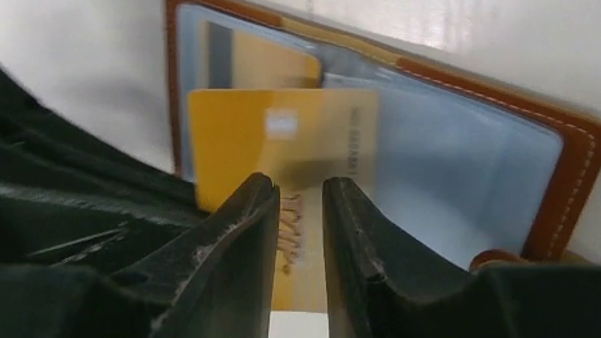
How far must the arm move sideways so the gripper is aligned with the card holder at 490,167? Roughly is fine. Right: 2in
